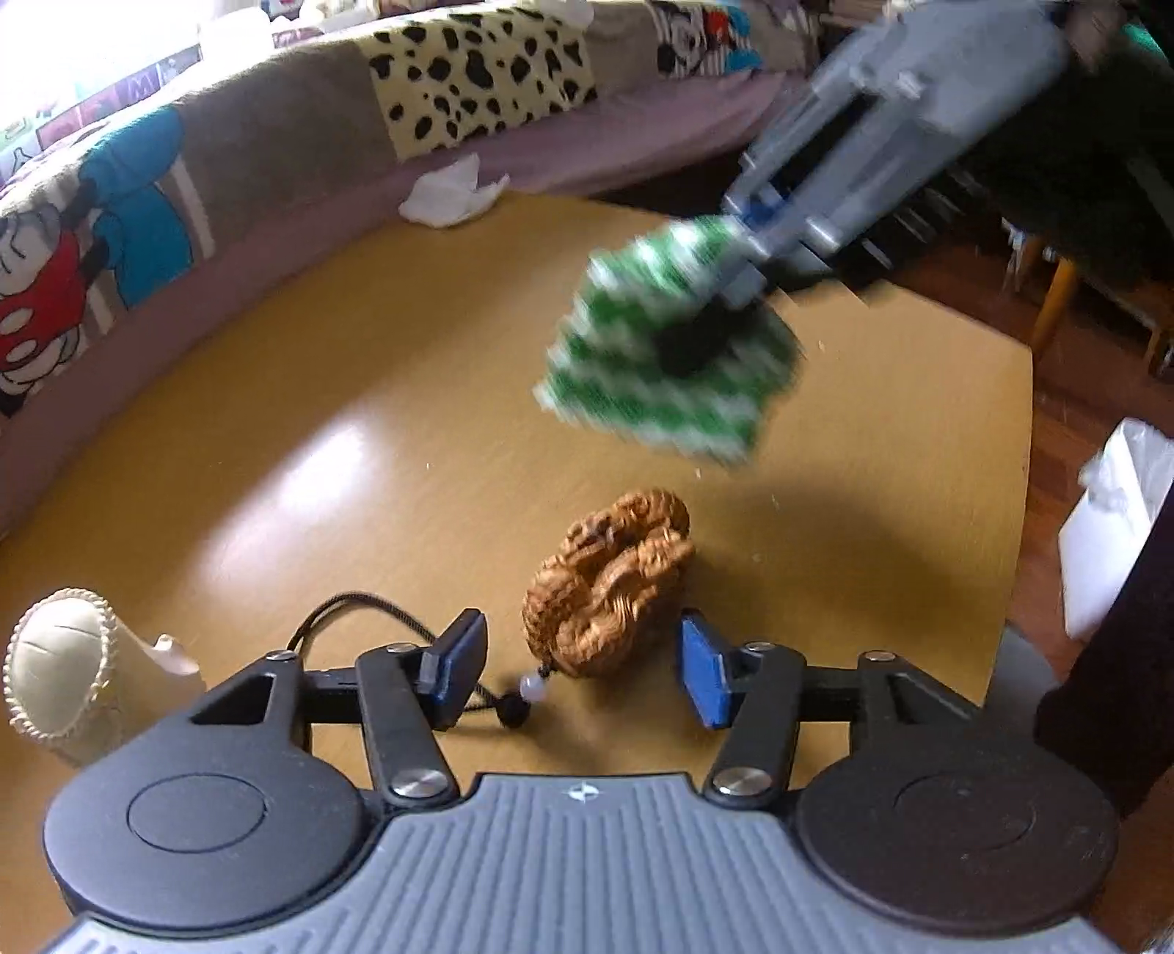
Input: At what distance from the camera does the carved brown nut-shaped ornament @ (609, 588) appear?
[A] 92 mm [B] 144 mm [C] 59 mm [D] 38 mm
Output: [B] 144 mm
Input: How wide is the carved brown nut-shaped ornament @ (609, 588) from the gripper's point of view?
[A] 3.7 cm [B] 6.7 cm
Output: [A] 3.7 cm
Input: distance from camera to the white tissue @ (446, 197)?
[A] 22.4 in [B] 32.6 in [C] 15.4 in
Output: [C] 15.4 in
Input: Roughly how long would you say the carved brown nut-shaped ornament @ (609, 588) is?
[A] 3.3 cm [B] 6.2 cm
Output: [B] 6.2 cm
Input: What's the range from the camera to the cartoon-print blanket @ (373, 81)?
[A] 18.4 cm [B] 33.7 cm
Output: [B] 33.7 cm
